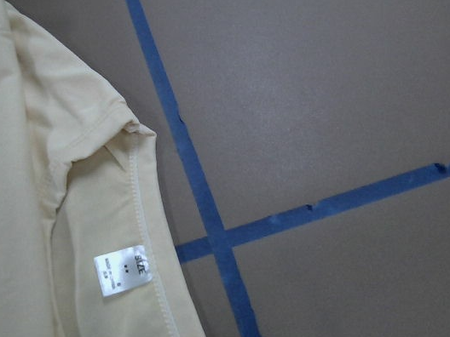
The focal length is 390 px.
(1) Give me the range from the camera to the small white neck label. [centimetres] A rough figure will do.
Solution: 20
